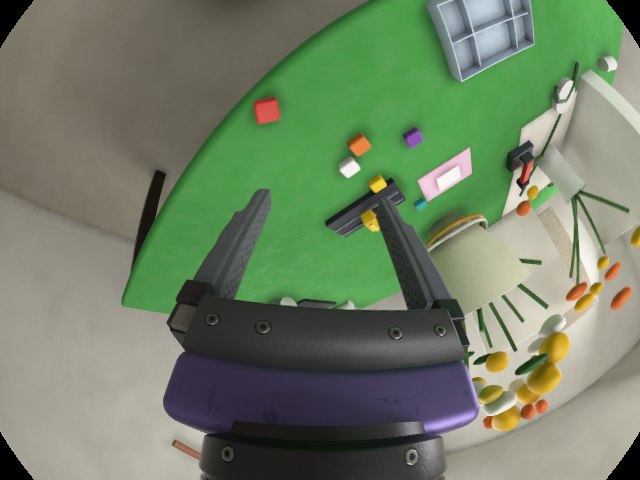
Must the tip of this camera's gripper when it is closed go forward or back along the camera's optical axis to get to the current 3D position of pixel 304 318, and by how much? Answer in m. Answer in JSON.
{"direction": "back", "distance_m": 0.106}

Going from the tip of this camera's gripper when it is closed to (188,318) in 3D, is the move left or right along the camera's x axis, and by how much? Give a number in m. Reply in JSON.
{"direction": "left", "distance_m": 0.048}

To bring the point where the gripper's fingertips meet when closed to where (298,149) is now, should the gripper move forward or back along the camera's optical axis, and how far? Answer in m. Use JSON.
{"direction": "forward", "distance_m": 0.171}

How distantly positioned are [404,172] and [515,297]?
91.9 cm

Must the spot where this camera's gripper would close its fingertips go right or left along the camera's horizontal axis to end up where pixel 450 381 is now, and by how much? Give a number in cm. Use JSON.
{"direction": "right", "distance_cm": 3.0}

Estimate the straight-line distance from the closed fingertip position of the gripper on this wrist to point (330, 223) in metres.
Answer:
0.348

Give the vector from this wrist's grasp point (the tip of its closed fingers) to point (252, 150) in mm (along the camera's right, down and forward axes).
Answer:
(-106, -109, 148)

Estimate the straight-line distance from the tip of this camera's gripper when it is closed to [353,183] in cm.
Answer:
29.5

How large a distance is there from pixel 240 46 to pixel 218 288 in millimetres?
1003

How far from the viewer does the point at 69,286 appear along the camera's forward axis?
0.757 meters

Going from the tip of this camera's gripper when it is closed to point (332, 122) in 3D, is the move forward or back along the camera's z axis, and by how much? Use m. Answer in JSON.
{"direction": "forward", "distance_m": 0.142}

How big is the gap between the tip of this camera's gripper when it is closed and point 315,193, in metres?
0.279

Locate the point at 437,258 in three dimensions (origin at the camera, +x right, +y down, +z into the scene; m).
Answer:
(0.372, 0.059, 0.644)

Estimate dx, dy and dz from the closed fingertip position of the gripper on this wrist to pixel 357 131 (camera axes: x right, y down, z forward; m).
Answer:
(0.057, -0.149, 0.167)

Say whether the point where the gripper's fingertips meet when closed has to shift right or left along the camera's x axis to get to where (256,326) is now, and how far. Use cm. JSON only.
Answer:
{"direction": "left", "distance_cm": 2.1}

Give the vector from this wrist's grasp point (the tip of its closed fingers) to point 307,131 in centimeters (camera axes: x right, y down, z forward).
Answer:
(-2.2, -13.6, 14.6)

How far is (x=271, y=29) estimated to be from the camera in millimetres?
597

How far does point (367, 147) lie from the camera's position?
345 millimetres

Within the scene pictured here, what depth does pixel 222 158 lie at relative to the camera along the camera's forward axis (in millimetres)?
307

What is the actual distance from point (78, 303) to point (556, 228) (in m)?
3.436
